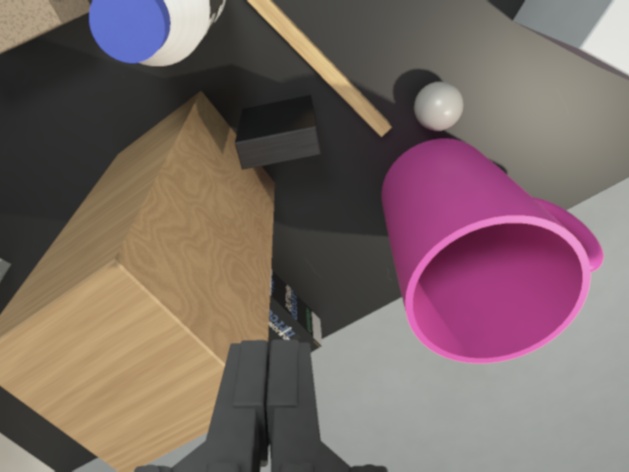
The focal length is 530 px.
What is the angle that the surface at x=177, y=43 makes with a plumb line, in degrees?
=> Around 25°.
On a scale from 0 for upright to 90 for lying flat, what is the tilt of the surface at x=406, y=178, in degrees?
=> Around 4°.
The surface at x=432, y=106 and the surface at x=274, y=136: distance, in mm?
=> Around 110 mm.
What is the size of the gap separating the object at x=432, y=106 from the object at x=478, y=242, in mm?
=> Around 13 mm.
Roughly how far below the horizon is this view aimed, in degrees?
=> Around 60°.
